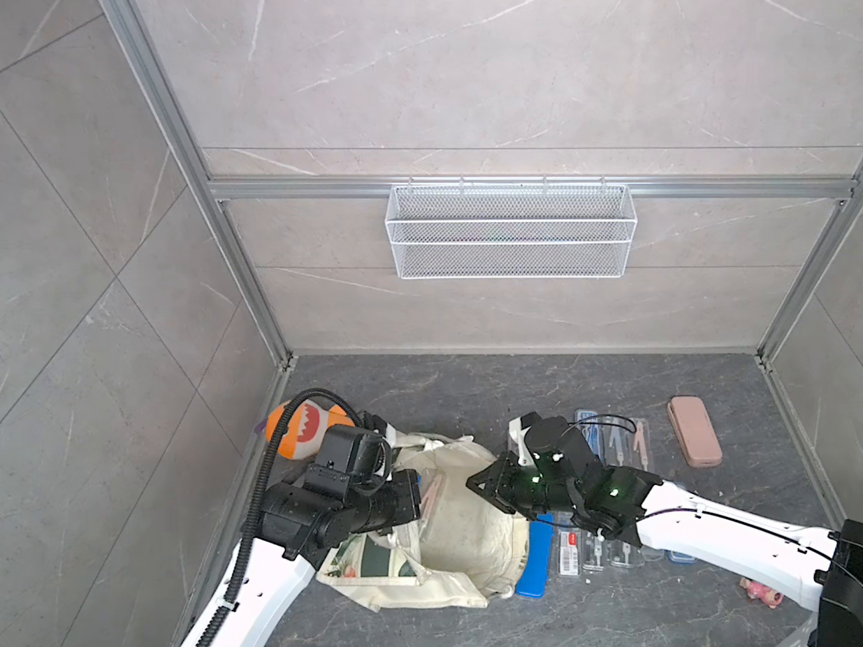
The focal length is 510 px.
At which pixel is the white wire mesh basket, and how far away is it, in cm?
(546, 223), 92.5 cm
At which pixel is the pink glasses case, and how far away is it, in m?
(701, 444), 1.044 m
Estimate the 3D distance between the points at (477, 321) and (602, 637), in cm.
71.4
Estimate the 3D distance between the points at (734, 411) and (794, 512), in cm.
24.8
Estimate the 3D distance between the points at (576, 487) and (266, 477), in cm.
33.3
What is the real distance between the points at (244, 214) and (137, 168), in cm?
20.0
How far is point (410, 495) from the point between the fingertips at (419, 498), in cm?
11.0
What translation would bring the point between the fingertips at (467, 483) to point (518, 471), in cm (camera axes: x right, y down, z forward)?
7.4, -3.0, -7.6
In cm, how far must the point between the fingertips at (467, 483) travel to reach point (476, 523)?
15.4
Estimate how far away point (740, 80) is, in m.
0.811
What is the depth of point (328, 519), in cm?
49.4
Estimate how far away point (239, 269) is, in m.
1.046
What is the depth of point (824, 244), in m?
1.027
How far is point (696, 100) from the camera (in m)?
0.840
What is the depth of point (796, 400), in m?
1.191
